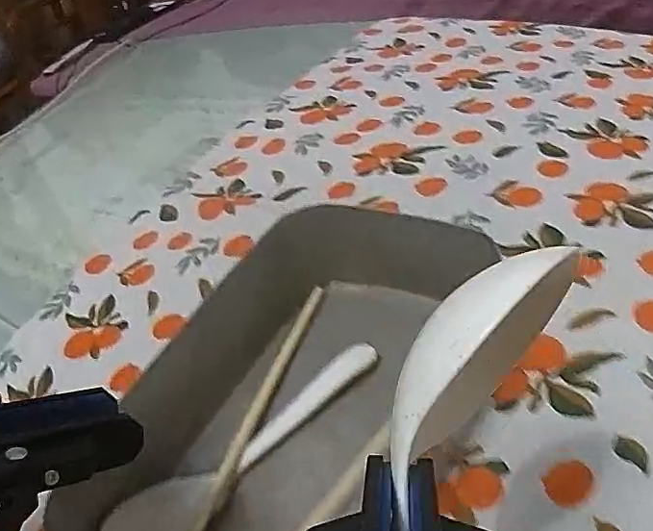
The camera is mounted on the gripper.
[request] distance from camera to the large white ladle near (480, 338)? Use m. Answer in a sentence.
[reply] Seen from the camera, the large white ladle near (480, 338) lies at a depth of 0.121 m.
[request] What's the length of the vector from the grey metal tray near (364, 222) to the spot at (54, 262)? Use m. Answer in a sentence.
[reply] A straight line from the grey metal tray near (364, 222) to the spot at (54, 262) would be 0.305 m long.
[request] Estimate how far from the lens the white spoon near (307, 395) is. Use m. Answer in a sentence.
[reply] From where the picture was taken, the white spoon near (307, 395) is about 0.267 m away.
